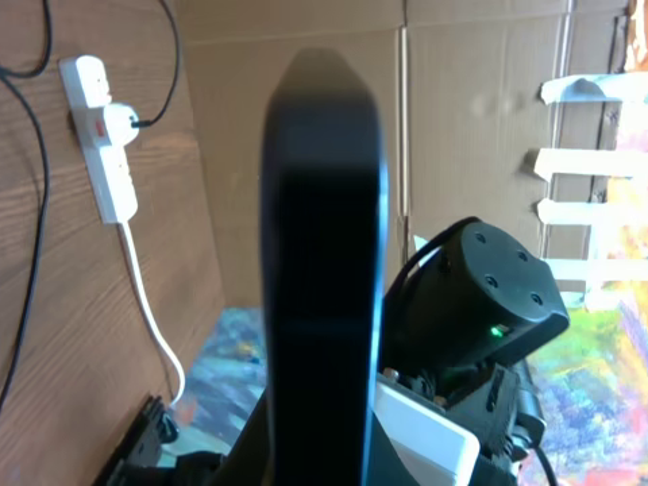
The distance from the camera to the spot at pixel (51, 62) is 49.7 cm.
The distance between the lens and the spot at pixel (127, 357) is 62.4 cm.
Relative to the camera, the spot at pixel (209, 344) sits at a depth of 114.6 cm.
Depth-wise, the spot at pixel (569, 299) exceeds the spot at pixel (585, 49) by 19.5 cm.
